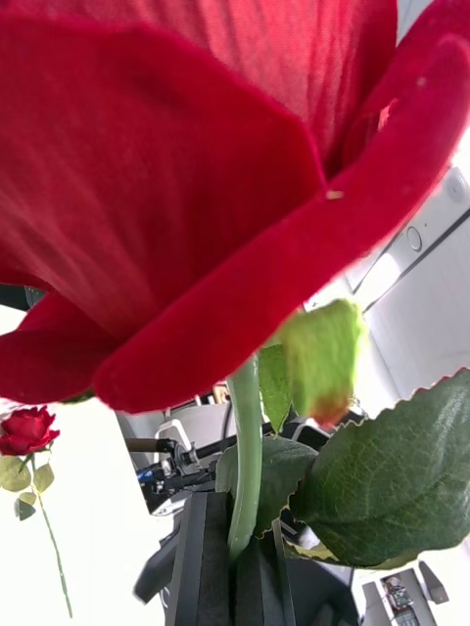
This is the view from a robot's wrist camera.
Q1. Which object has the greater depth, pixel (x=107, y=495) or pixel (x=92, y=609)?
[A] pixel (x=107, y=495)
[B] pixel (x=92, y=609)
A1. [A] pixel (x=107, y=495)

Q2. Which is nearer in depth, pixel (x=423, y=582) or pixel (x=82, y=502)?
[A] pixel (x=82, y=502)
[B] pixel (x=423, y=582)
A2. [A] pixel (x=82, y=502)

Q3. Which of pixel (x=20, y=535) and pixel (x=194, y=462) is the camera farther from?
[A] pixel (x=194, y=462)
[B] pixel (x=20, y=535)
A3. [A] pixel (x=194, y=462)

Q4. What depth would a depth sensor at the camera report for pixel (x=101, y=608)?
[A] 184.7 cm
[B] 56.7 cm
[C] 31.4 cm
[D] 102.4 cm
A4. [B] 56.7 cm

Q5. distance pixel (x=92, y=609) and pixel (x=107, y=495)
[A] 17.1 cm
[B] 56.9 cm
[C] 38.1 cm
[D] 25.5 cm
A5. [A] 17.1 cm

